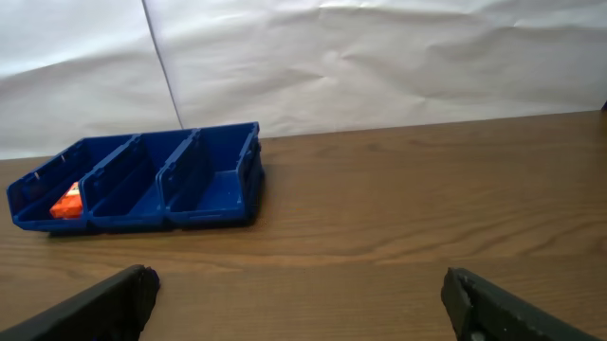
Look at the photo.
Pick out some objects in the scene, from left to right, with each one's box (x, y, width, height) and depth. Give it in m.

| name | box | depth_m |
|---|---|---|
| blue plastic bin | [7, 122, 257, 111] | 0.383 |
| orange packet | [50, 182, 33, 37] | 0.401 |

